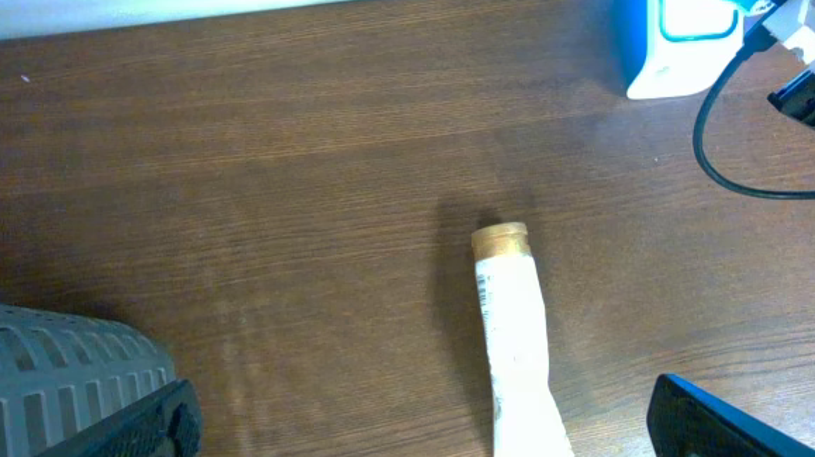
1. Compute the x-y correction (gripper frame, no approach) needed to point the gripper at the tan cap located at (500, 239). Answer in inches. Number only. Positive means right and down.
[+2, +4]
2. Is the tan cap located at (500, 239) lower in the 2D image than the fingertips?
no
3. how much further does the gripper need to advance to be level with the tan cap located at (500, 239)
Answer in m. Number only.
0.27
